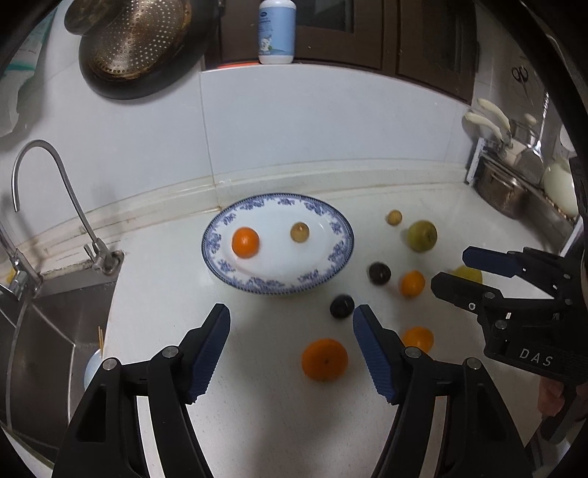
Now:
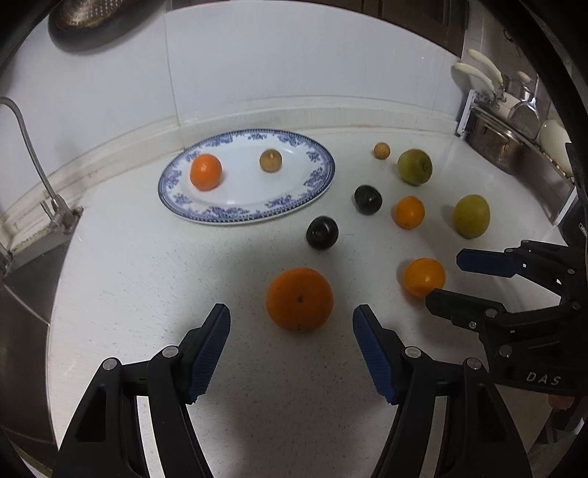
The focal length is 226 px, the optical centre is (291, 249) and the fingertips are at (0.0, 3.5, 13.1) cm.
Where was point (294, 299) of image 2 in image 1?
[321, 361]
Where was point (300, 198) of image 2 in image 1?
[325, 274]
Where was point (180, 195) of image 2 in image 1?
[224, 262]
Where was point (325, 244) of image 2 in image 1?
[344, 315]
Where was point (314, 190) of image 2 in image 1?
[336, 266]
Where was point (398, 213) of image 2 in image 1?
[403, 285]
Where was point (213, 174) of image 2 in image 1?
[253, 247]
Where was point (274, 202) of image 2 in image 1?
[304, 276]
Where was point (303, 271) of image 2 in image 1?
[328, 341]
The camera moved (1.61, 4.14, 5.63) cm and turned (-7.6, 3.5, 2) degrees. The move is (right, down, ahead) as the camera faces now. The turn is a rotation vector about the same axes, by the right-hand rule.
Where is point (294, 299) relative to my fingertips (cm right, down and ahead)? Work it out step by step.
In image 1: (321, 361)
Lens distortion: too large to triangulate
Depth by eye ≈ 12.4 cm
Right of the camera = (x - centre x) · depth / focal length = (294 - 291) · 12.4 / 226 = 0.2 cm
Down from the camera = (y - centre y) · depth / focal length = (299 - 249) · 12.4 / 226 = 2.7 cm
From the fingertips = (right, down, depth) - fingertips = (0.2, 2.7, 12.4) - (0.0, 3.5, 13.1) = (0.2, -0.8, -0.7) cm
Between the fingers? yes
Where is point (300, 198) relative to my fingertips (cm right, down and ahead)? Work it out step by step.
In image 1: (325, 274)
Lens distortion: small
Without the rotation = (325, 274) rotated by (7.6, -3.5, -2) degrees = (311, 243)
Disparity in y = 243 - 198 = 45 px
Pixels from centre = 243 - 249 = -6 px
Depth = (focal length · move down - pixels from centre · move ahead) / disparity = (226 · 4.14 - (-6) · 5.63) / 45 = (935.64 - (-33.78)) / 45 = 969.42 / 45 = 21.5 cm
Right of the camera = (x - centre x) · depth / focal length = (300 - 291) · 21.5 / 226 = 0.9 cm
Down from the camera = (y - centre y) · depth / focal length = (198 - 249) · 21.5 / 226 = -4.9 cm
From the fingertips = (right, down, depth) - fingertips = (0.9, -4.9, 21.5) - (0.0, 3.5, 13.1) = (0.9, -8.4, 8.4) cm
Between the fingers? no
